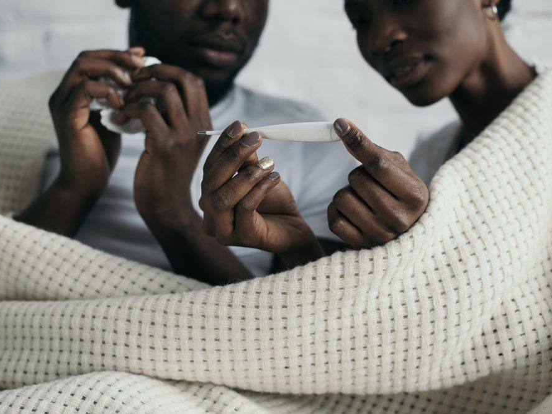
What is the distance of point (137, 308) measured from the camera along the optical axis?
0.60 metres

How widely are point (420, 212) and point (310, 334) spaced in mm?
148

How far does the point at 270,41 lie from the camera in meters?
1.26

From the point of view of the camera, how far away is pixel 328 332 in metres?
0.56

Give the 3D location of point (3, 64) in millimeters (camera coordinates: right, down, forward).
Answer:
(-551, -287, 1254)

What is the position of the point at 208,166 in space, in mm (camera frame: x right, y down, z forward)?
(-61, -36, 560)

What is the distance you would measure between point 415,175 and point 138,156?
0.54 m

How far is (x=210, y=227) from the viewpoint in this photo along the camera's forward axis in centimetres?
61

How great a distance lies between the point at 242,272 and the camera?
794 millimetres

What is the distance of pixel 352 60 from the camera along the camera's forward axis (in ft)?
4.14

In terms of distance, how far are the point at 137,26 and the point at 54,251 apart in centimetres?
50

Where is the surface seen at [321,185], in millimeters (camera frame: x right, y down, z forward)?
(71, -34, 969)

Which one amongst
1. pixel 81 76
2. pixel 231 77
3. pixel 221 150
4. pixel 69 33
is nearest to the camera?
pixel 221 150

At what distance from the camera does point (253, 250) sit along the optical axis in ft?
2.93

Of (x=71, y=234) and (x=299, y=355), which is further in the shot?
(x=71, y=234)

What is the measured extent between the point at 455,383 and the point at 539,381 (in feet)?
0.27

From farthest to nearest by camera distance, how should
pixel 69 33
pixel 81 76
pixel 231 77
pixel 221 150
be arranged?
pixel 69 33, pixel 231 77, pixel 81 76, pixel 221 150

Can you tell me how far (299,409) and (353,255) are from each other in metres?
0.18

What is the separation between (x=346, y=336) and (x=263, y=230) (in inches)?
4.9

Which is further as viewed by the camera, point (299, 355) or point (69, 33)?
point (69, 33)

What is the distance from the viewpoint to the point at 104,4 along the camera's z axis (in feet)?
4.10

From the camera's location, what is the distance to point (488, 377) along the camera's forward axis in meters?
0.61

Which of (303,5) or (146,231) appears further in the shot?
(303,5)
